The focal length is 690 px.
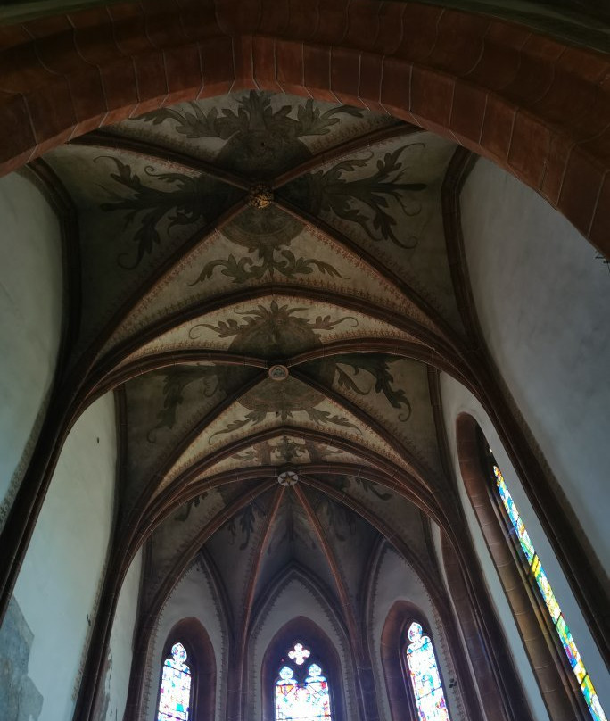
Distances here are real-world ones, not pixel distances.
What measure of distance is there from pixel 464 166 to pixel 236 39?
4.81m

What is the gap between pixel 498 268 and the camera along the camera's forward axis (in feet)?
28.1

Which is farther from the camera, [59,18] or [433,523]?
[433,523]

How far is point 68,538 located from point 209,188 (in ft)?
17.2

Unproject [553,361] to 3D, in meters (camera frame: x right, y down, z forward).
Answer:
(2.52, 0.01, 7.04)

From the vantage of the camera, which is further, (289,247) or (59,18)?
(289,247)

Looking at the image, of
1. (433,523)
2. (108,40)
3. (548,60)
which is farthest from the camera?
(433,523)

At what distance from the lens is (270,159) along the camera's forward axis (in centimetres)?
981

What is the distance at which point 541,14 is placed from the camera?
4.70 m

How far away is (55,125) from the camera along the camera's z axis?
497 cm

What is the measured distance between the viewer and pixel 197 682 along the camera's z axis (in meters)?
13.7

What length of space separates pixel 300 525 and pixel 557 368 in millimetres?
10268

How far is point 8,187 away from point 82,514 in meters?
4.61

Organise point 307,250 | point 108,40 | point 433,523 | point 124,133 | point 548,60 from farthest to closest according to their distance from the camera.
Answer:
point 433,523 → point 307,250 → point 124,133 → point 108,40 → point 548,60

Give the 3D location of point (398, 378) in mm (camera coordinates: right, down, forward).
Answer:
(1683, 330, 12547)

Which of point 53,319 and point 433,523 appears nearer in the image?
point 53,319

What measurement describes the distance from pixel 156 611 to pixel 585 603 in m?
8.79

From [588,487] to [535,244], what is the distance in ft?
8.26

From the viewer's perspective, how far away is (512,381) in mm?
8477

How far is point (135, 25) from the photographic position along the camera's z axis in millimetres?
5258

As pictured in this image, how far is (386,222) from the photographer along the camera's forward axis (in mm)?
10516

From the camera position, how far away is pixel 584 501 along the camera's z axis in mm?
6664

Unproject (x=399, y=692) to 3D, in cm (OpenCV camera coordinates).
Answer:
(182, 641, 1341)
